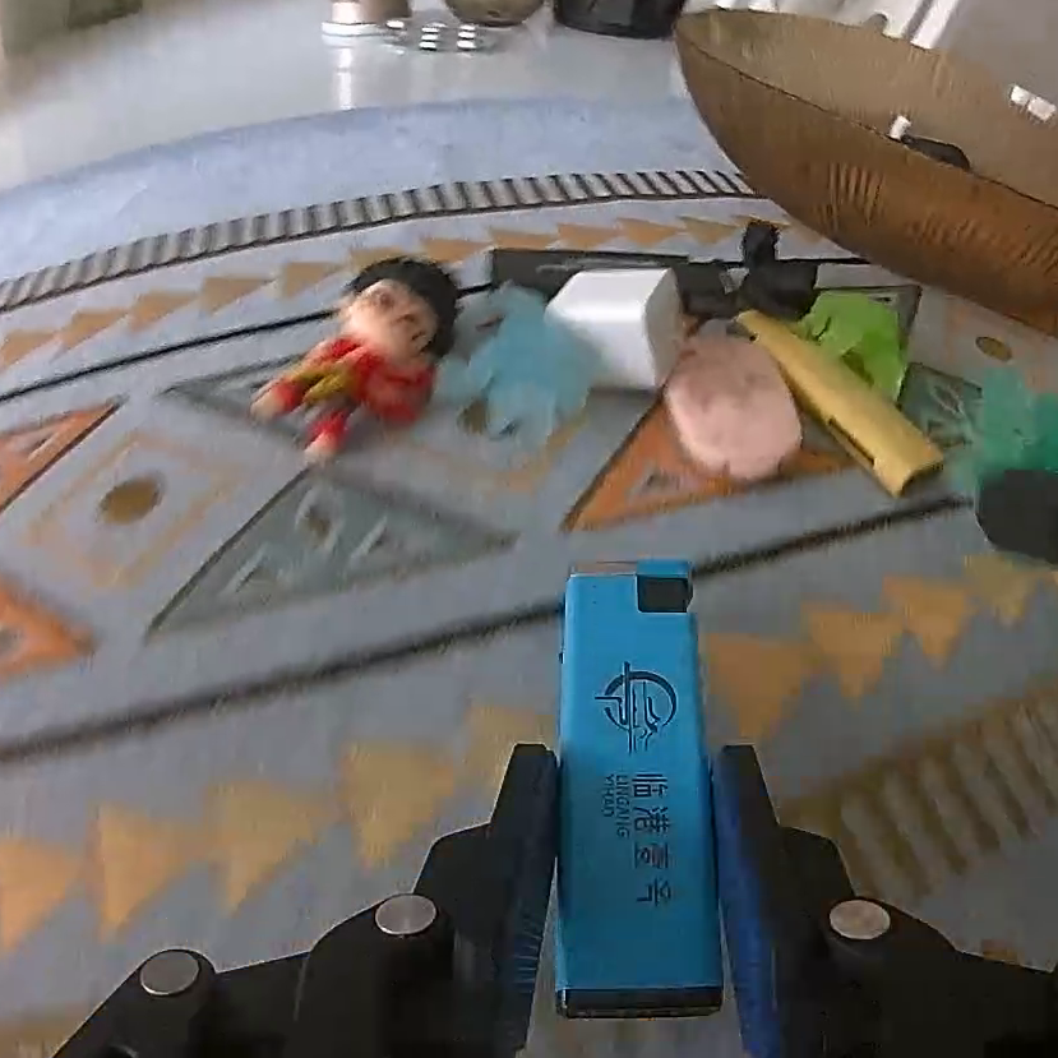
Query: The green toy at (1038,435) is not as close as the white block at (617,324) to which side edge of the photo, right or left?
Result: left
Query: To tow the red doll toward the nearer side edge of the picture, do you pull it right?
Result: no
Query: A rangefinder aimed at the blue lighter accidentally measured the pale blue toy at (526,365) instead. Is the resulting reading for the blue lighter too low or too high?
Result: too high
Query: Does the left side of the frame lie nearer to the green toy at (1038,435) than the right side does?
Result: no
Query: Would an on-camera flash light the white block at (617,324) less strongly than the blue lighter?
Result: yes
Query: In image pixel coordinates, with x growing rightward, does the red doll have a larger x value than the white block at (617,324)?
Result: no
